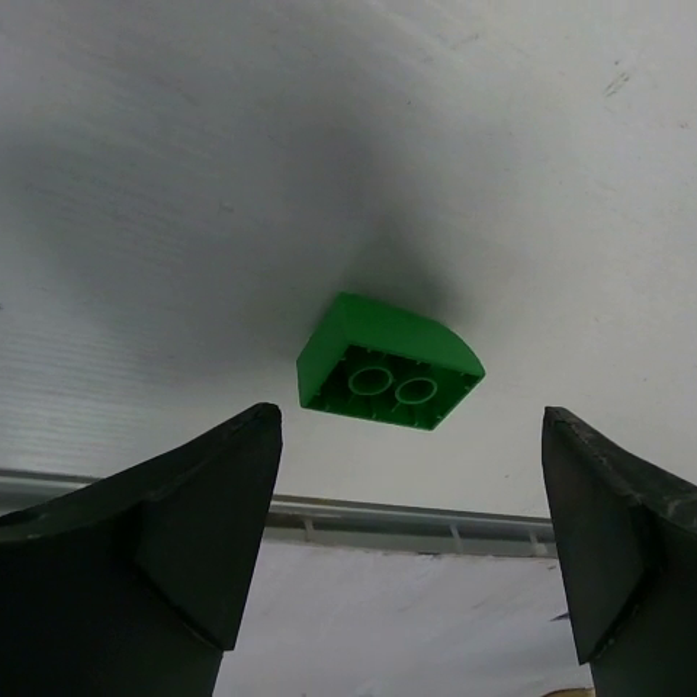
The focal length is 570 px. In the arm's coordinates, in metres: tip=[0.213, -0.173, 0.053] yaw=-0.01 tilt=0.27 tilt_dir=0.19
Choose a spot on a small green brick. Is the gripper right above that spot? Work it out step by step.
Small green brick: at (376, 362)
Where the gripper would land: (390, 357)
Error right in the image ≈ -0.004 m
Error up in the image ≈ 0.000 m
Image right, in the arm's axes = (cos(yaw), sin(yaw)) = (cos(-0.01), sin(-0.01)) = (1.000, -0.010)
Image up, in the arm's axes = (-sin(yaw), cos(yaw)) = (0.010, 1.000)
Move = error right · image right + error up · image up = -0.004 · (1.000, -0.010) + 0.000 · (0.010, 1.000) = (-0.004, 0.000) m
Target = tip + move = (0.213, -0.173) + (-0.004, 0.000) = (0.209, -0.173) m
Length of the move = √((-0.004)² + 0.000²) = 0.004 m
Lined up (within 0.02 m)? 0.004 < 0.02, so yes
